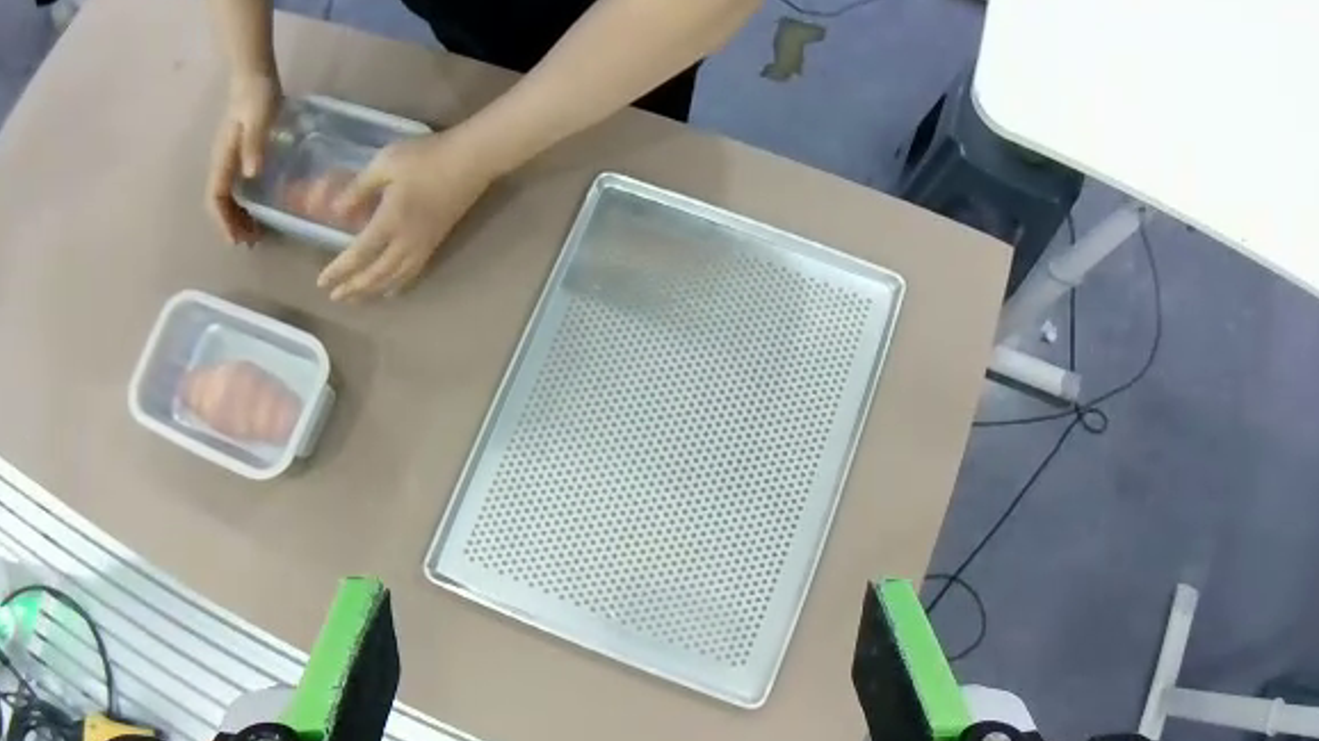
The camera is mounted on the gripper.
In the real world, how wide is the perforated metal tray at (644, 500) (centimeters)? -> About 30.6 centimeters across.
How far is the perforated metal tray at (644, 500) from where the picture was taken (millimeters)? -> The perforated metal tray at (644, 500) sits about 693 millimeters away.
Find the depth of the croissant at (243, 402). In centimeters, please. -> That's 72.7 centimeters.
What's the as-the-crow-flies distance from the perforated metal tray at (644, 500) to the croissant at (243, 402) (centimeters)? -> Approximately 38.9 centimeters.
